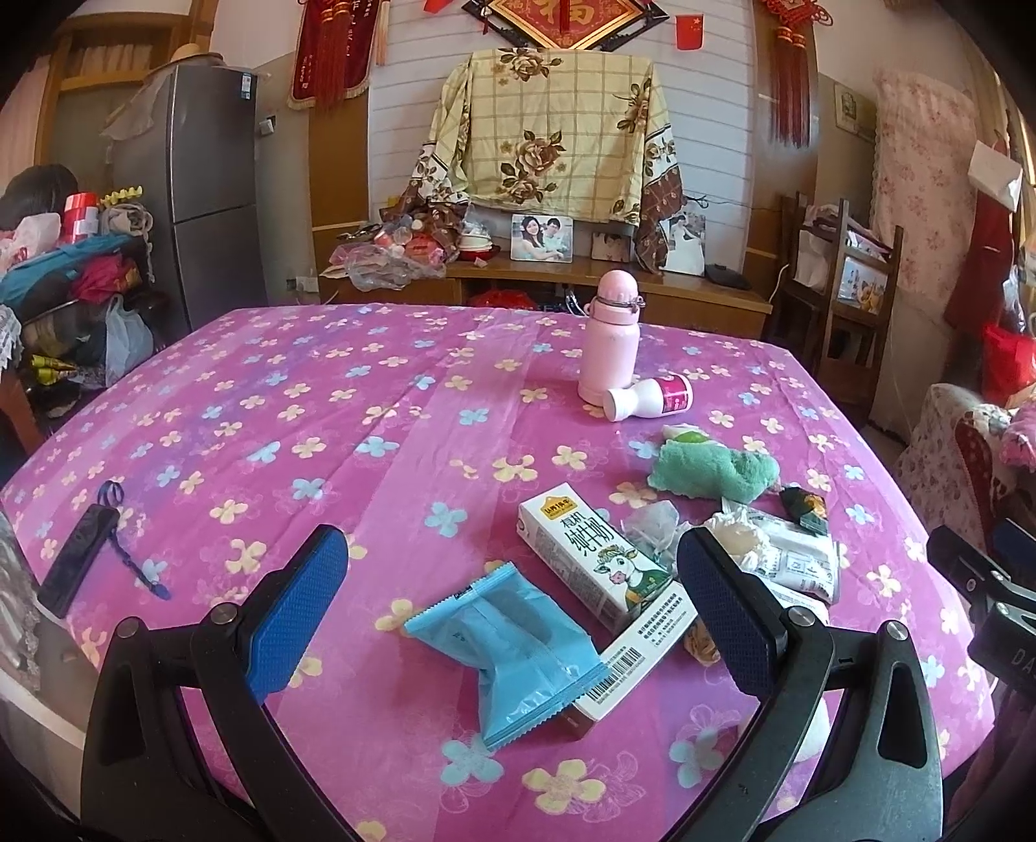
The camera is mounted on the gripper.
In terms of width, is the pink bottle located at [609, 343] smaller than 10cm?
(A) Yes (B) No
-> (A) Yes
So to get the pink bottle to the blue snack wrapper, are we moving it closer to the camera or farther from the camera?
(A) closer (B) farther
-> (A) closer
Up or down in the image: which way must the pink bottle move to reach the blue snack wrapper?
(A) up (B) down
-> (B) down
